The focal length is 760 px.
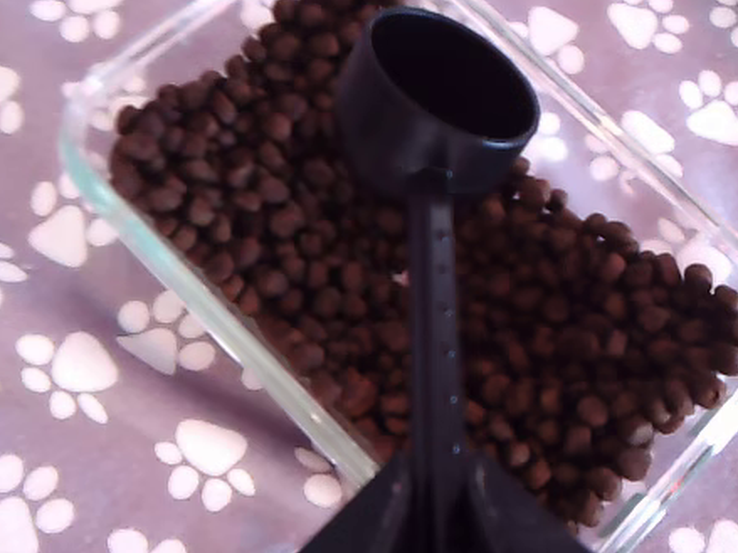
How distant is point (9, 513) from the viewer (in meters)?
0.234

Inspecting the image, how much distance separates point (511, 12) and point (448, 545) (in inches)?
9.38

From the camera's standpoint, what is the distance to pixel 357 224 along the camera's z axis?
225 mm

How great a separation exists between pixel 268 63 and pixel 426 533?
16.5cm

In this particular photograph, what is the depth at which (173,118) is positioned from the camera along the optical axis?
22.1cm

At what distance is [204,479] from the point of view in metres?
0.238

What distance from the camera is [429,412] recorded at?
0.406ft

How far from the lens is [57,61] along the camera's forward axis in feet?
0.920

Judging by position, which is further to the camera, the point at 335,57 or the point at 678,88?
the point at 678,88

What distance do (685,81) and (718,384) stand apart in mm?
139

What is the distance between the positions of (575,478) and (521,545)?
11.4cm

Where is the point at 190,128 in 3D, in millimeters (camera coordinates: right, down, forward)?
(-50, -42, 222)

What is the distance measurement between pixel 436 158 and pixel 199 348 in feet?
0.403

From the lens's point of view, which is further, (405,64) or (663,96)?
(663,96)

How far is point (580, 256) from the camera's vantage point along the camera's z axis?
0.222m

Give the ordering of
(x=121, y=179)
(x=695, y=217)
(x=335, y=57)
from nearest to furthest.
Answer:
(x=121, y=179) → (x=335, y=57) → (x=695, y=217)

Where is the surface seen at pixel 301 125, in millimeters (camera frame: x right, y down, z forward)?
(-20, -44, 228)

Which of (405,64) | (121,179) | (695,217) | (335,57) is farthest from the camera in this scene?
(695,217)

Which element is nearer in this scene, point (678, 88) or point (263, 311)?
point (263, 311)

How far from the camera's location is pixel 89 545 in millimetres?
232

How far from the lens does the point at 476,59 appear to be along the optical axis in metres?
0.188

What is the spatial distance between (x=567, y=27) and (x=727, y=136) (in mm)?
73

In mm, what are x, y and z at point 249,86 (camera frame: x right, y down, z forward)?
(-35, -56, 229)
